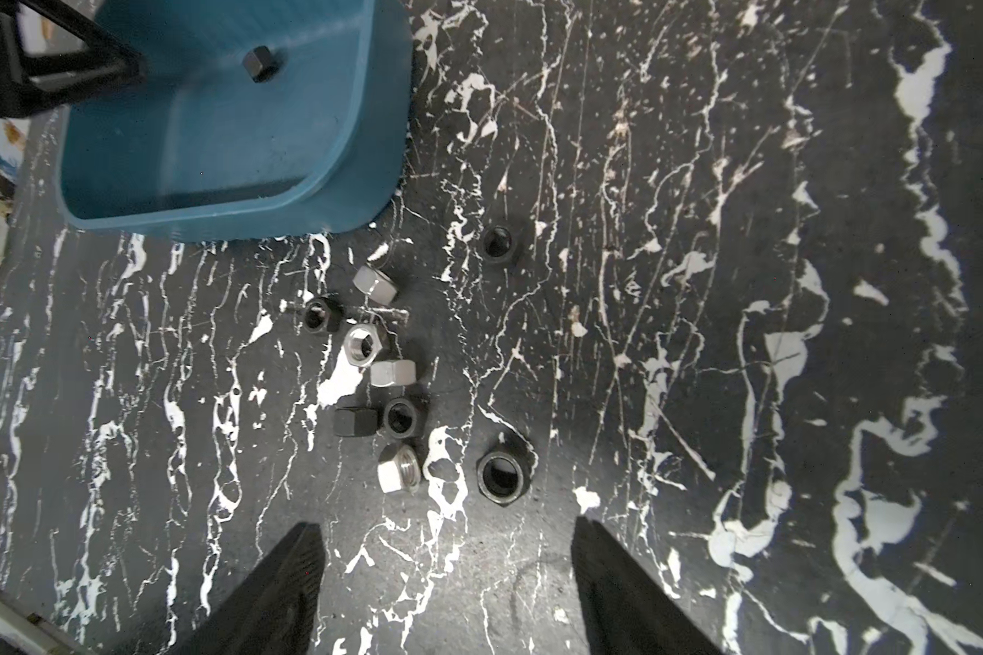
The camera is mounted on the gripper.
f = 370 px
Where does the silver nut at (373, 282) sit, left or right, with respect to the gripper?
left

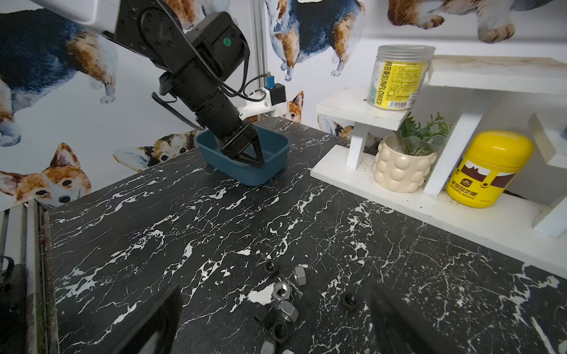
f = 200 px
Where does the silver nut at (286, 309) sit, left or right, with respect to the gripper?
right

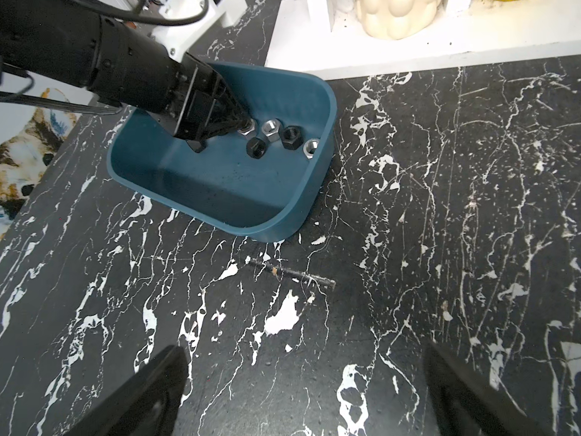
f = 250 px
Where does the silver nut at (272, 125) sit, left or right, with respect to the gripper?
left

